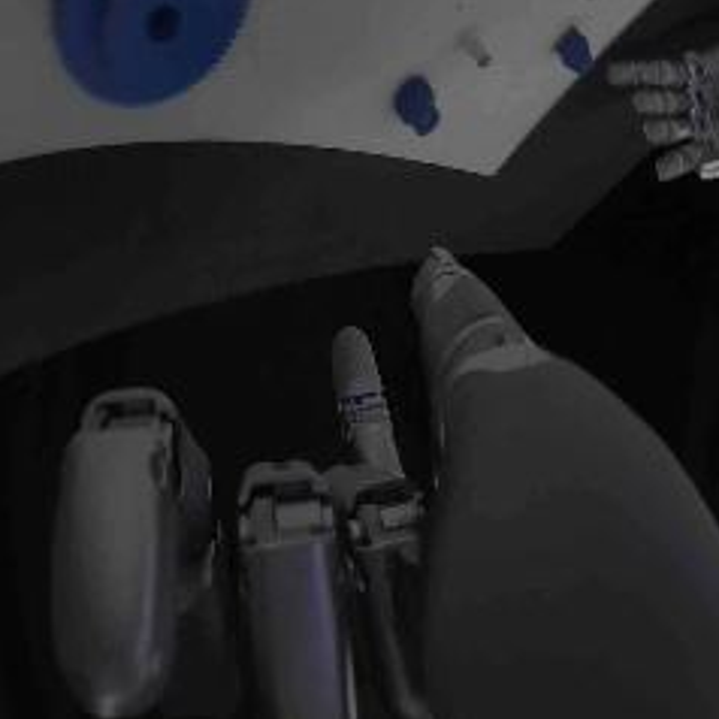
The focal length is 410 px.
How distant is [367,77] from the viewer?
191mm

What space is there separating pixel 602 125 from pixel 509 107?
18.8 cm

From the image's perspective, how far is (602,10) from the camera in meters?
0.210

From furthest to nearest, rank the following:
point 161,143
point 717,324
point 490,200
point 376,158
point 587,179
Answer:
point 717,324 → point 587,179 → point 490,200 → point 376,158 → point 161,143

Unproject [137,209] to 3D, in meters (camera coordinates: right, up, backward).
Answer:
(-0.107, 0.057, -0.179)

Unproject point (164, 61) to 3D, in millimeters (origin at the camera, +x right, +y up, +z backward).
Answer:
(-65, 75, -114)

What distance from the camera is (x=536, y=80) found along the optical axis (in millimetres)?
253

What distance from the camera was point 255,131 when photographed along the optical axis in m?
0.184

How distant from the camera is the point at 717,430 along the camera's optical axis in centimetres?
58.5

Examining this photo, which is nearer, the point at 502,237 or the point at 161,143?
the point at 161,143

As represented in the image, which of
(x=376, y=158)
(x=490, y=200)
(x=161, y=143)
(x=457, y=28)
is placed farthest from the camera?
(x=490, y=200)

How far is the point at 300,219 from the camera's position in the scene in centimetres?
26.5

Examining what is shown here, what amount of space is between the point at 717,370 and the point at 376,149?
794 millimetres

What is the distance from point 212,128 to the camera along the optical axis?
6.67 inches

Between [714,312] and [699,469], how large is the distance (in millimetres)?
271

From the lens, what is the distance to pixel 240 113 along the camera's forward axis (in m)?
0.171

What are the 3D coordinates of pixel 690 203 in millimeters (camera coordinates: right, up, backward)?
(703, 307, -674)

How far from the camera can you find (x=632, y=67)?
0.248m

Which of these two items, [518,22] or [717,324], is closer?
[518,22]

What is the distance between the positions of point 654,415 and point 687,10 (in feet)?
1.998

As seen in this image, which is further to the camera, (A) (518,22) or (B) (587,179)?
(B) (587,179)

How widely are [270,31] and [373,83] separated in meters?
0.067

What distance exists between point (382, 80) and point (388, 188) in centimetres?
9.5
